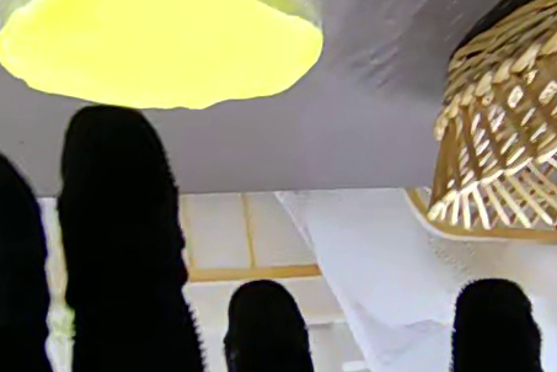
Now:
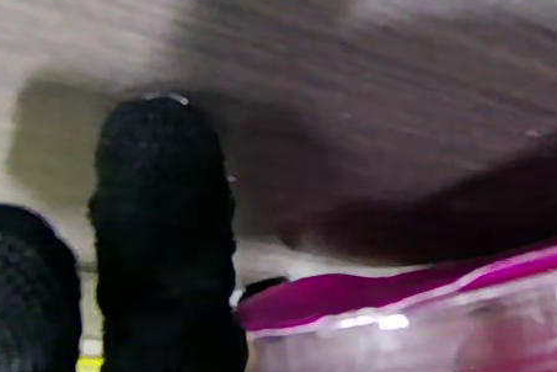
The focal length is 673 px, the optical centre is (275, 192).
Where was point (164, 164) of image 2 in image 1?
moved
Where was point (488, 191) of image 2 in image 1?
out of view
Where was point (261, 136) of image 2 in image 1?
out of view
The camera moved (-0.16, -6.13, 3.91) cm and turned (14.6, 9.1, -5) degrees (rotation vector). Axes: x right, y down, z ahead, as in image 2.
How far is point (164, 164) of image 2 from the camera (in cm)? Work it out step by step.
Match in image 1: it moved, so can't triangulate
Estimated depth: about 7.8 cm
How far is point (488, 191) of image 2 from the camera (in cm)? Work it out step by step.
Match in image 1: out of view, so can't triangulate
Estimated depth: about 12.9 cm
